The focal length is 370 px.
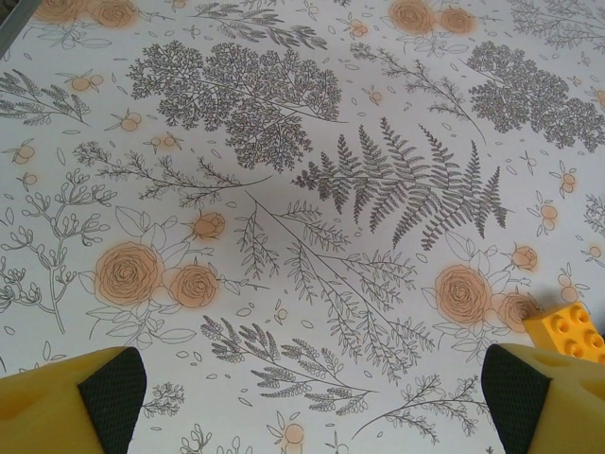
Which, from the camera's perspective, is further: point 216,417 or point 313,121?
point 313,121

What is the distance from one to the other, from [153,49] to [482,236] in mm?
280

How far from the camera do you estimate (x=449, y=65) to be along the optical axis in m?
0.306

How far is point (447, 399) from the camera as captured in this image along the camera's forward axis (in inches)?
8.88

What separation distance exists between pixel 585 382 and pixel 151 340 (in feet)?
0.684

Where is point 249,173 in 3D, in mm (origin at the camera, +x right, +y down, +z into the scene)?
(-39, -37, 254)

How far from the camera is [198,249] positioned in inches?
9.25

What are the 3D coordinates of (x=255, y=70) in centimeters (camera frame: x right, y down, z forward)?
(-3.8, -12.0, 28.1)

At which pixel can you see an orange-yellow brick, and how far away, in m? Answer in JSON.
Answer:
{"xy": [569, 331], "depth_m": 0.224}

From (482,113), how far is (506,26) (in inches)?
4.00

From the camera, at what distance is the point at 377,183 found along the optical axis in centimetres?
26.4

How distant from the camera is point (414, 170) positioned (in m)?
0.271

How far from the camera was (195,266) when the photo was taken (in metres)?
0.232

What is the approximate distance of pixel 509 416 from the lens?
0.083 m

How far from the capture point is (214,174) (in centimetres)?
25.1

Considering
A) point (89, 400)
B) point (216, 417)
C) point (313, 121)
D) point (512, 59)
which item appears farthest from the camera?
point (512, 59)

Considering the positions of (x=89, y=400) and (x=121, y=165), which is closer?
(x=89, y=400)

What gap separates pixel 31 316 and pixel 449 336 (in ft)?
0.835
